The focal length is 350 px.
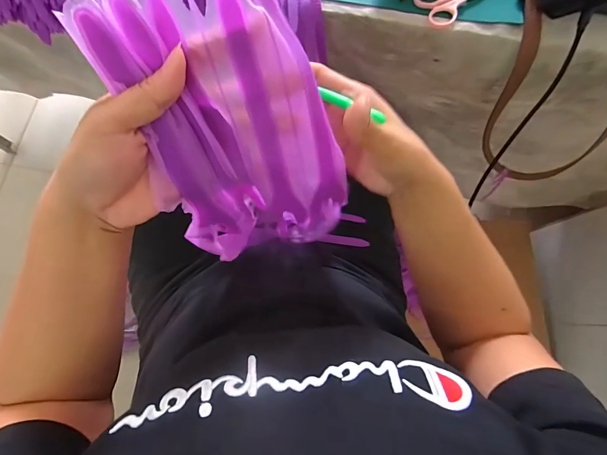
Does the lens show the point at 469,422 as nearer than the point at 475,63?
Yes

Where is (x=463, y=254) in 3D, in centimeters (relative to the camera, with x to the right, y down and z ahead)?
(15.0, 2.5, 33.9)

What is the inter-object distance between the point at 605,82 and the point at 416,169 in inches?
16.28

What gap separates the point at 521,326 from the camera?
1.167ft

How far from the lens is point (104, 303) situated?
0.877 ft

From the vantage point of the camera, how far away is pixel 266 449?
19.4cm

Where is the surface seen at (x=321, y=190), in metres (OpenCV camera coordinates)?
(0.014, -0.031, 0.294)

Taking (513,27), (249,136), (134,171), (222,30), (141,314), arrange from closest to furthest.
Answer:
(222,30) < (134,171) < (249,136) < (513,27) < (141,314)

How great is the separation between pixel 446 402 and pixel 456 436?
0.91 inches

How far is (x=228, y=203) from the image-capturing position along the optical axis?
11.09 inches

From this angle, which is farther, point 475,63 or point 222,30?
point 475,63

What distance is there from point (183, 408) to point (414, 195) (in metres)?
0.240

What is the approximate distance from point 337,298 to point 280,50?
23.3cm

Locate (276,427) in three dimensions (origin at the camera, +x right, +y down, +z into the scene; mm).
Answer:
(-17, 117, 204)

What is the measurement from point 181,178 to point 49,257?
10.4 cm

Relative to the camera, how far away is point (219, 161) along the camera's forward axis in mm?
241

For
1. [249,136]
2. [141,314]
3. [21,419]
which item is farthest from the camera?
[141,314]

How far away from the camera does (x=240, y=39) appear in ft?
0.632

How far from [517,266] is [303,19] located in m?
0.721

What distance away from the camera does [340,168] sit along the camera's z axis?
0.275 meters

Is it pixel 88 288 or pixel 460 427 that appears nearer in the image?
pixel 460 427

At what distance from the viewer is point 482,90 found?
19.58 inches

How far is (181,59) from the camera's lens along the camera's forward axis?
0.191m
